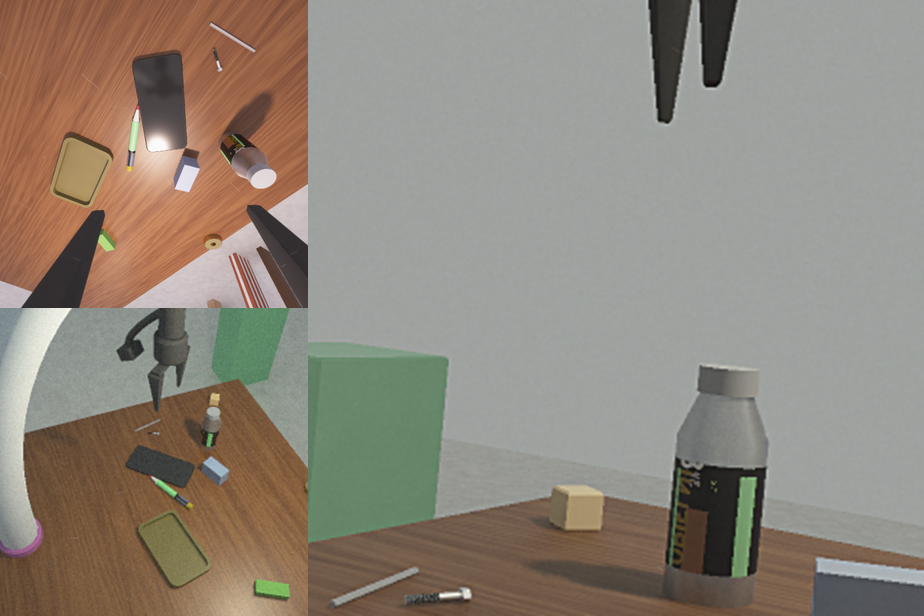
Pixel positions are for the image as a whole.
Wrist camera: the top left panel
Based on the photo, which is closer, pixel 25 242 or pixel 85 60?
pixel 85 60

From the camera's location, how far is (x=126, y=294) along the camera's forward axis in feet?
1.897

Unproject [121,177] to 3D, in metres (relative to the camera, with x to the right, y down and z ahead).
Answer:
(-0.067, 0.050, 0.359)

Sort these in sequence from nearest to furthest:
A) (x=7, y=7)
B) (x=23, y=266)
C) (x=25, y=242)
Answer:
(x=7, y=7) → (x=25, y=242) → (x=23, y=266)

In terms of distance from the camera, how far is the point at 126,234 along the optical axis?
44.1cm

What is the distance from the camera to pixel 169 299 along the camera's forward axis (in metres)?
2.019

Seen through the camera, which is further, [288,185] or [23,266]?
[23,266]

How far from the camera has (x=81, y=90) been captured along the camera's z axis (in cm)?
28.1

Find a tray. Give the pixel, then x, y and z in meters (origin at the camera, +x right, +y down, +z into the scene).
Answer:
[80, 171], at (-0.150, 0.035, 0.351)

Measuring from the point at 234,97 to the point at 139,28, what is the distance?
6.94 inches

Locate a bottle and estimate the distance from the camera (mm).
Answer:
(246, 159), 230 mm

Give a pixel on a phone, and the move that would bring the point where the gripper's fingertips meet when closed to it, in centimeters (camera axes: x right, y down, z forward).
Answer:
[161, 101], offset (0.0, -11.7, 18.0)

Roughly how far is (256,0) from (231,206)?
35.8 centimetres

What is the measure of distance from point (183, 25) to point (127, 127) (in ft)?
0.567

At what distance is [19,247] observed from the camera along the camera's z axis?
48.1cm

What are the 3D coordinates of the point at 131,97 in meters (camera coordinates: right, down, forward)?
(-0.037, -0.094, 0.283)

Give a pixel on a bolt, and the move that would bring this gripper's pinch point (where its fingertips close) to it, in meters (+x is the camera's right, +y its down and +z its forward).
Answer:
(217, 61), offset (0.081, -0.167, 0.154)

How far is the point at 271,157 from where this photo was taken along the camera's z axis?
32.6 cm

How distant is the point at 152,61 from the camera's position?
0.251 meters

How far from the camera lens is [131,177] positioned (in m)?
0.358

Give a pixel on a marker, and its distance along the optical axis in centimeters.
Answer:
[133,140], 30.5 centimeters

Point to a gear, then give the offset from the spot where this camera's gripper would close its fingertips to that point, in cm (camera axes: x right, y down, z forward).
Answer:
[212, 241], offset (13.2, 18.4, 32.6)

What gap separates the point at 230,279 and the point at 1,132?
2253 millimetres
